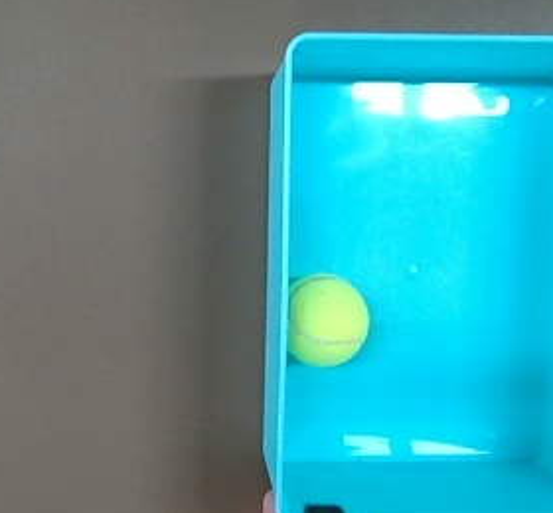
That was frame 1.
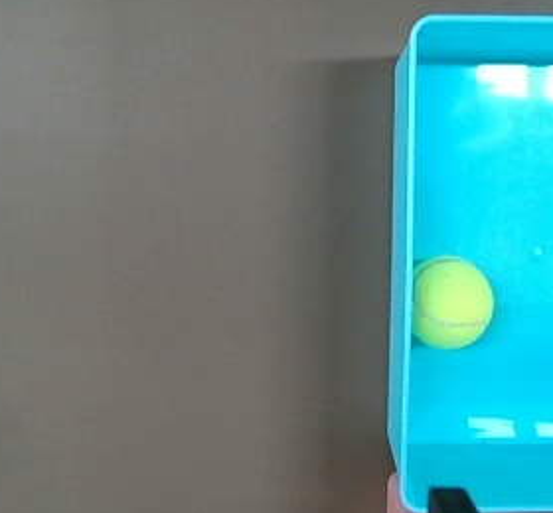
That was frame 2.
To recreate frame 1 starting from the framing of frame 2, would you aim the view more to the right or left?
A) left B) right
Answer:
B
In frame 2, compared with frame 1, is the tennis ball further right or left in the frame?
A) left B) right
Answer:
B
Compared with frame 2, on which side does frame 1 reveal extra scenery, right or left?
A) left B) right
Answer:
B
